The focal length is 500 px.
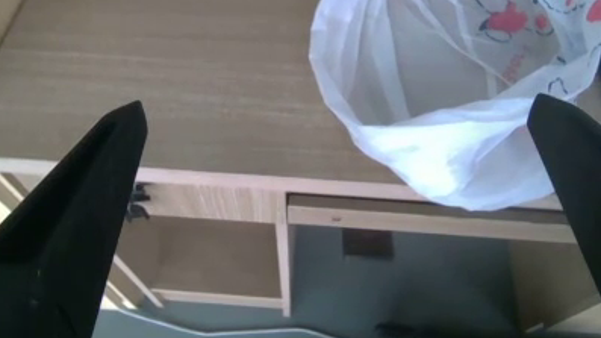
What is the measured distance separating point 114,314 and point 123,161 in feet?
3.417

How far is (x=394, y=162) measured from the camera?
15.79 inches

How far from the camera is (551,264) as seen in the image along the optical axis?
3.025 ft

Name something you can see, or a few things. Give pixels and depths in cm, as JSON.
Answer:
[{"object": "desk", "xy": [183, 52], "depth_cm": 50.8}]

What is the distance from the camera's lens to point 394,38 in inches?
20.41

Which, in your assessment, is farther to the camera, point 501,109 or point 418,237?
point 418,237

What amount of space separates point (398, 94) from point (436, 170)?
0.111m

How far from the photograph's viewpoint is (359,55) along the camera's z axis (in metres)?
0.501

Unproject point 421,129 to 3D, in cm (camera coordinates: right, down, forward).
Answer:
(9.1, -3.0, 38.1)

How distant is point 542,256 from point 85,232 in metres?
1.010

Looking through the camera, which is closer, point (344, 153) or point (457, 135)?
point (457, 135)

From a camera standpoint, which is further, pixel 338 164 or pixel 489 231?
pixel 489 231

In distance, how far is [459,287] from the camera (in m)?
1.096

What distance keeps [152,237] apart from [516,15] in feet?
2.395

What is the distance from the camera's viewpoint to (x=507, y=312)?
107.1 cm

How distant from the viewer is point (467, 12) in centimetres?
54.5

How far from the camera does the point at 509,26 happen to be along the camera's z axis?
0.533m

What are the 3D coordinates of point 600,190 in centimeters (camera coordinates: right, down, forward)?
(6.0, 0.4, 10.3)
